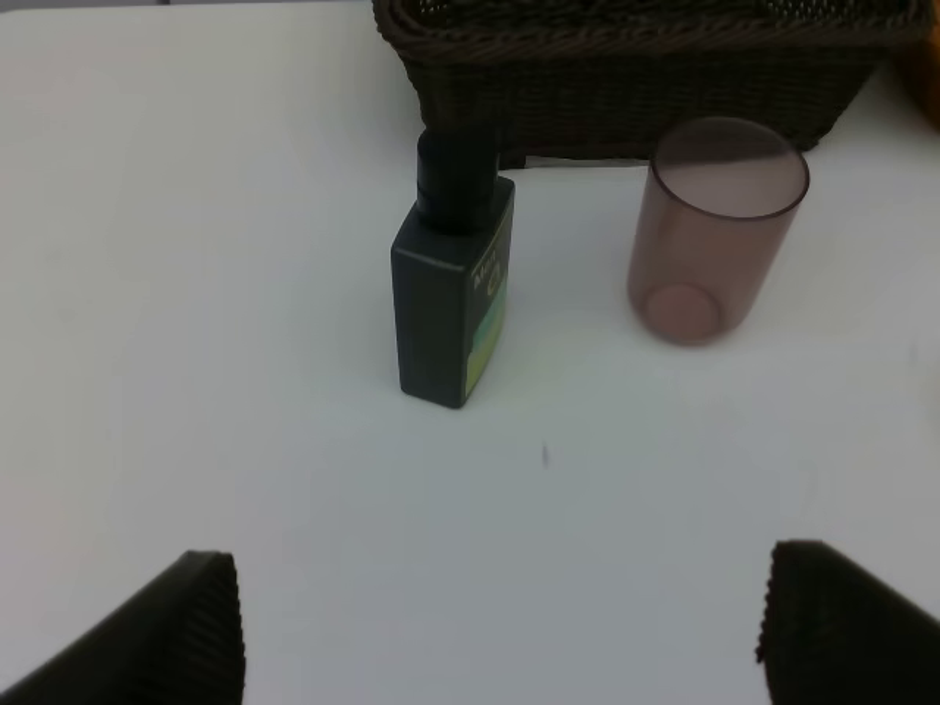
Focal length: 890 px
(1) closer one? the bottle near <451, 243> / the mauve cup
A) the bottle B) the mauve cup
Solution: A
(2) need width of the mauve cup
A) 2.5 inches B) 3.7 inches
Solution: A
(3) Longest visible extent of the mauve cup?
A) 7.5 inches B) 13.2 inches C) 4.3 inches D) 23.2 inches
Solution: C
